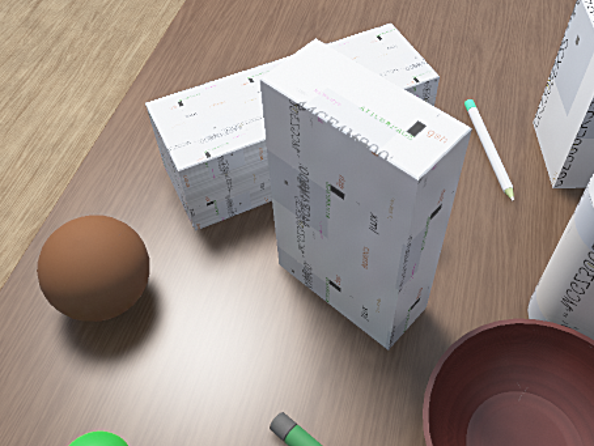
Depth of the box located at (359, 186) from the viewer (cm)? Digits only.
31.5
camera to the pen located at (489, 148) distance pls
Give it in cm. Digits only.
50.2
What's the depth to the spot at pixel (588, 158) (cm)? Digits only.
45.8
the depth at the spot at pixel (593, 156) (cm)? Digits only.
45.6
